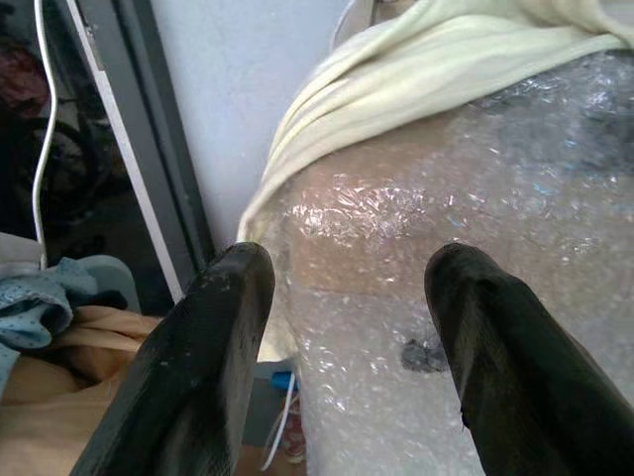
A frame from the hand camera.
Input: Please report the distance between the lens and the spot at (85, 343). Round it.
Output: 11 inches
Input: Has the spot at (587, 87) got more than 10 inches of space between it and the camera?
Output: no
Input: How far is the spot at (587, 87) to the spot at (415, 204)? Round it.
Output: 3 inches
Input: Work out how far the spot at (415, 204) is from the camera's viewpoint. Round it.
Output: 6 inches
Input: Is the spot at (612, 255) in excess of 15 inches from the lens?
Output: no
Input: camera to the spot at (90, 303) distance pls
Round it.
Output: 14 inches
